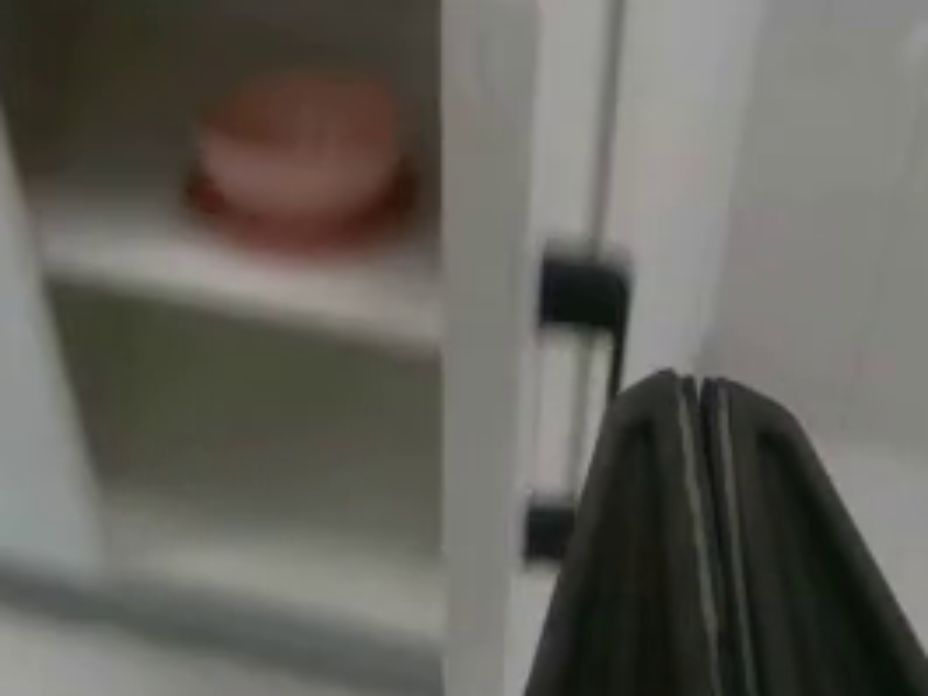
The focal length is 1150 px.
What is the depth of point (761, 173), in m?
1.204
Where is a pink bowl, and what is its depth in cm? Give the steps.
Pixel: (260, 155)
Opposite edges: (201, 146), (400, 146)
Span in the image = 400 - 201 = 199 px
Real span ≈ 13.3 cm
Distance = focal length × real span / span in the image = 1150 × 13.3 / 199 = 76.9 cm
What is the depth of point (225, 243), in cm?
78.0
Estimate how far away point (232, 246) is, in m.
0.776
